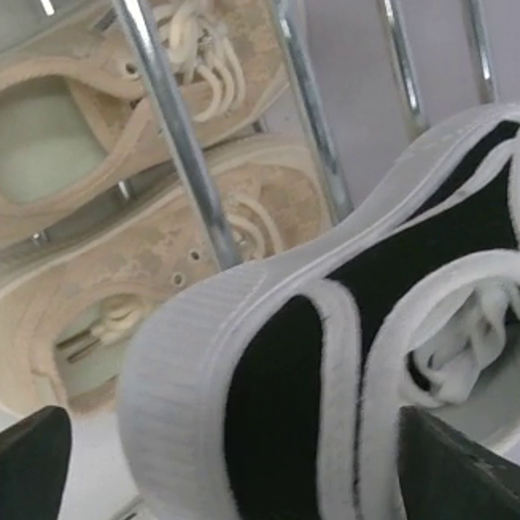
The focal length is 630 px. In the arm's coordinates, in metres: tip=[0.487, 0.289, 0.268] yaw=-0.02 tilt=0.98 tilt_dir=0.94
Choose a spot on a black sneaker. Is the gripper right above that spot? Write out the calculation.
Black sneaker: pixel (266, 384)
Where the gripper would land: (202, 409)
Gap right in the image ~ 0.011 m
Gap up in the image ~ 0.008 m
Image right, in the arm's axes = (cos(yaw), sin(yaw)) = (cos(-0.02), sin(-0.02)) = (1.000, -0.020)
Image up, in the arm's axes = (-sin(yaw), cos(yaw)) = (0.020, 1.000)
Move = gap right * image right + gap up * image up = 0.011 * (1.000, -0.020) + 0.008 * (0.020, 1.000) = (0.011, 0.008) m
New position = tip + move = (0.487, 0.289) + (0.011, 0.008) = (0.498, 0.297) m
Length of the move = sqrt(0.011**2 + 0.008**2) = 0.014 m
Lined up (within 0.02 m)? 0.014 < 0.02, so yes
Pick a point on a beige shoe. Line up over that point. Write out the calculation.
Beige shoe: pixel (40, 126)
Where the gripper would land: (202, 409)
Gap right in the image ~ 0.019 m, ignoring height (the point only appears left of the landing spot because of the viewpoint)
Gap up in the image ~ 0.091 m
Image right, in the arm's axes = (cos(yaw), sin(yaw)) = (cos(-0.02), sin(-0.02)) = (1.000, -0.020)
Image up, in the arm's axes = (-sin(yaw), cos(yaw)) = (0.020, 1.000)
Move = gap right * image right + gap up * image up = 0.019 * (1.000, -0.020) + 0.091 * (0.020, 1.000) = (0.021, 0.091) m
New position = tip + move = (0.487, 0.289) + (0.021, 0.091) = (0.508, 0.380) m
Length of the move = sqrt(0.021**2 + 0.091**2) = 0.093 m
Lined up before the move (within 0.02 m)? 0.093 >= 0.02, so no
